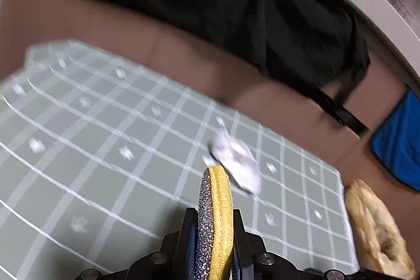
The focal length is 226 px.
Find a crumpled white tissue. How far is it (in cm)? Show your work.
Pixel: (238, 163)
Edge pixels: (215, 134), (261, 189)
Span in the image = √((261 − 215)² + (189 − 134)²) = 72 px
Physical span ≈ 9.0 cm
Distance from the camera = focal length × physical span ÷ span in the image = 226 × 9.0 ÷ 72 = 28.2 cm
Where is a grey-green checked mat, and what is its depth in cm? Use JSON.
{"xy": [65, 165], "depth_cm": 19.0}
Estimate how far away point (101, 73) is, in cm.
31.3
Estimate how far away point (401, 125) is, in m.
0.339
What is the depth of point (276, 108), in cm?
39.3
